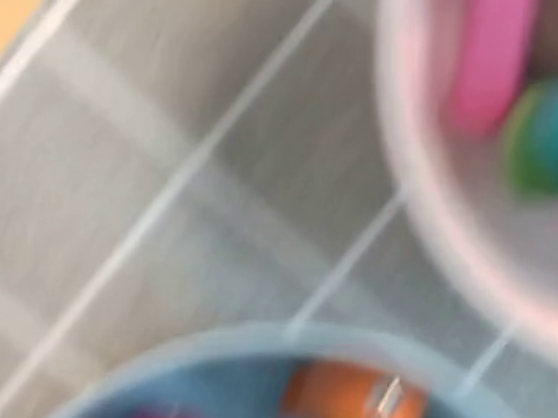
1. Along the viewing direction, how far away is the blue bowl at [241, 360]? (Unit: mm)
Roughly 225 mm from the viewpoint.
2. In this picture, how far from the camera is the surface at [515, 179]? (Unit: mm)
It's about 211 mm away.
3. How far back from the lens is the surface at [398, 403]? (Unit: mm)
I'd estimate 216 mm.
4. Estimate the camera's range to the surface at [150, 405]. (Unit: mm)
It's roughly 221 mm from the lens.
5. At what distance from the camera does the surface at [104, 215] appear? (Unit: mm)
Approximately 230 mm.
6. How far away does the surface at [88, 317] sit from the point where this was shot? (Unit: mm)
Maybe 232 mm.
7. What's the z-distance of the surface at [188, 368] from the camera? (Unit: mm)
222 mm.
